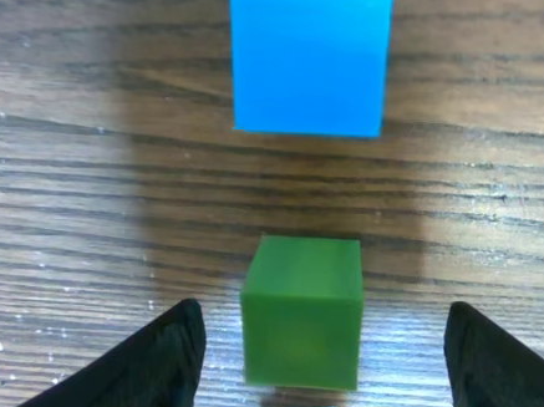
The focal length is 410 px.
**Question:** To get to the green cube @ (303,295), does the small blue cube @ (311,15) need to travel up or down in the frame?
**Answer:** down

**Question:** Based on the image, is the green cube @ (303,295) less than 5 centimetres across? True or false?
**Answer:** True

